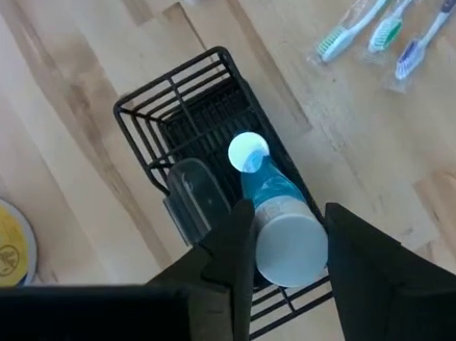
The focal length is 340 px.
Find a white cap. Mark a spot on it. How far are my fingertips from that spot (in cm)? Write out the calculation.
Where the fingertips would meet: pixel (289, 216), depth ≈ 11.0 cm
White cap: pixel (249, 143), depth ≈ 18.3 cm
Forward = object depth - fingertip depth = 18.3 - 11.0 = 7.3 cm
Right of the fingertips ≈ -1.5 cm
Down from the fingertips ≈ -2.6 cm
Straight-line distance = √(forward² + right² + down²) = √(7.3² + (-1.5)² + (-2.6)²) = 7.9 cm
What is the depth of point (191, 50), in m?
0.291
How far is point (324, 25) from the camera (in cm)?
28.3
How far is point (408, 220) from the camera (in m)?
0.277
